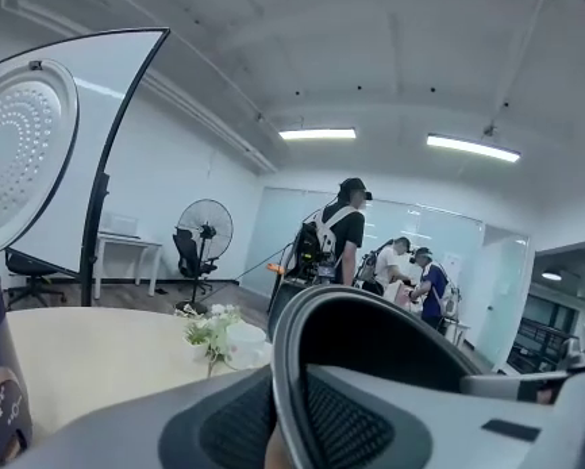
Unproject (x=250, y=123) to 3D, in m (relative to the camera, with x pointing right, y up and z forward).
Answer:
(-0.777, 2.134, 3.691)

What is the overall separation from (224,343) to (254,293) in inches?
145.95

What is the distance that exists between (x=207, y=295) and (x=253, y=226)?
193.8cm

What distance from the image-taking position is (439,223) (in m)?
2.966

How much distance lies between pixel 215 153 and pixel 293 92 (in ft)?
5.680

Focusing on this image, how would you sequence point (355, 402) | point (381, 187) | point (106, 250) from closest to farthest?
point (355, 402), point (106, 250), point (381, 187)

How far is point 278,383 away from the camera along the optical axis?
89 mm

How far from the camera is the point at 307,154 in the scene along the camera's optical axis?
424.7cm

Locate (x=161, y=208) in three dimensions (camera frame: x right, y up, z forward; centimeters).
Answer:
(-196.4, 43.8, 277.2)

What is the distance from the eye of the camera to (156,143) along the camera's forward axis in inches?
100.30

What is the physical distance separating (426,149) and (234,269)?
444.0 centimetres

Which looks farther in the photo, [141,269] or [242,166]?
[242,166]

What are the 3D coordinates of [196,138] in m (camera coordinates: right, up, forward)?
(-1.574, 1.646, 3.131)

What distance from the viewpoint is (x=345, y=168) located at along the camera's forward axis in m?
3.846

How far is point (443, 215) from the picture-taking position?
296.1cm

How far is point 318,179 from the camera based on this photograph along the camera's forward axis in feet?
13.276

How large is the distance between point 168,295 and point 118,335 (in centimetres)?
258.7

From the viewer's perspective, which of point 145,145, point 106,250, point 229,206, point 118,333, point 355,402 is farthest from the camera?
point 229,206

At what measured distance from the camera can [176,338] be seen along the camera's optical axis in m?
0.462

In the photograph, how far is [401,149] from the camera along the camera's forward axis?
11.236ft

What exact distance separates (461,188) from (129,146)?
16.449 feet

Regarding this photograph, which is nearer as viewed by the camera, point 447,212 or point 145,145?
point 145,145

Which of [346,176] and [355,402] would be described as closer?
[355,402]
